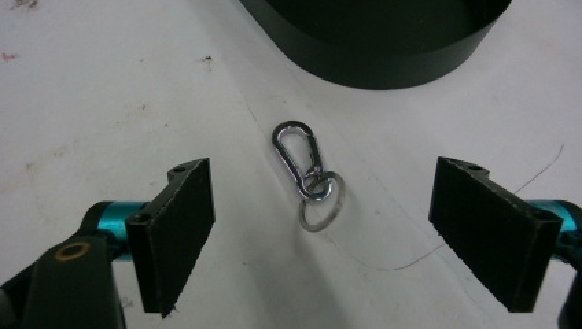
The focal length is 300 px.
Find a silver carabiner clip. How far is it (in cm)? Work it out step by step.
Location: (291, 126)
Opposite edges: (285, 123), (323, 199)
Apparent span = √((323 - 285)² + (199 - 123)²) = 85 px
Real span ≈ 4.8 cm
Distance = focal length × real span / apparent span = 300 × 4.8 / 85 = 16.9 cm
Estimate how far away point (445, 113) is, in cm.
17.0
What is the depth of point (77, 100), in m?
0.183
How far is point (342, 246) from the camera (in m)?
0.143
